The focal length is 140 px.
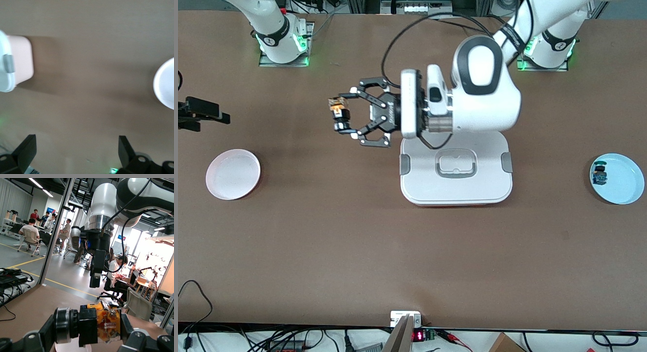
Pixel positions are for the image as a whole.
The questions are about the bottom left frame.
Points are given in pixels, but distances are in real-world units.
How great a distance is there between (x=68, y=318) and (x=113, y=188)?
0.461 m

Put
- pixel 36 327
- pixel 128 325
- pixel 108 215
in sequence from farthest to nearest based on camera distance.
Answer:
pixel 36 327 > pixel 108 215 > pixel 128 325

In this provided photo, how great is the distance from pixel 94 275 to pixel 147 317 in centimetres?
132.1

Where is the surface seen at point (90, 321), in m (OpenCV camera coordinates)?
(0.003, 0.054, 0.134)

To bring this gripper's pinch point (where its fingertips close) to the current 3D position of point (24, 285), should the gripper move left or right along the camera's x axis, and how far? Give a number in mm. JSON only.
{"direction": "left", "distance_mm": 491}

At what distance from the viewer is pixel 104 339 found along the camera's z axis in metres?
0.137

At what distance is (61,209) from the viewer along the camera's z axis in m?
1.114

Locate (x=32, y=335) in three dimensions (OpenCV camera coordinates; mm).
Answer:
(-43, 56, 113)

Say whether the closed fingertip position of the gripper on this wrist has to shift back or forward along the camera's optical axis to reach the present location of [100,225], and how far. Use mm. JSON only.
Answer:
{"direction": "forward", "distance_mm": 256}

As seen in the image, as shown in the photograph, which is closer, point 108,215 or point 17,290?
point 108,215

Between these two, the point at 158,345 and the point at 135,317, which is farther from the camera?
the point at 135,317

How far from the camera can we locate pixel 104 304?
147mm

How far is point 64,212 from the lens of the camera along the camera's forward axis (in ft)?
3.691

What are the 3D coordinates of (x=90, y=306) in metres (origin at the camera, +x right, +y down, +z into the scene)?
(0.004, 0.045, 0.150)

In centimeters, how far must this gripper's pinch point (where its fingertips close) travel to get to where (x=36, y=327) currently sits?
71.1

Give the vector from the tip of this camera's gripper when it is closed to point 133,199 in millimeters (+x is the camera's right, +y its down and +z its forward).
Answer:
(117, -233, 187)

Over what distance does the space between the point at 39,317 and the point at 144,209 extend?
0.796 m

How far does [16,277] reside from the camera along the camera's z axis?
114.3 cm

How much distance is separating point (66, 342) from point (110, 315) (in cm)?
5.1

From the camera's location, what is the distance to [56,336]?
0.135 meters

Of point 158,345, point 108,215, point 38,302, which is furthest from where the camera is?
point 38,302

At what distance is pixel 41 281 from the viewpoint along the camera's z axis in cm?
125.9

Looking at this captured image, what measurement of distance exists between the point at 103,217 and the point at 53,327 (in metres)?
0.362

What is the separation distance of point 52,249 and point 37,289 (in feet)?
1.160

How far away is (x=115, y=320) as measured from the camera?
13.7 centimetres

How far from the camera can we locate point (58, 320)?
0.136m

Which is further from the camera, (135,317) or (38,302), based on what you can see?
(135,317)
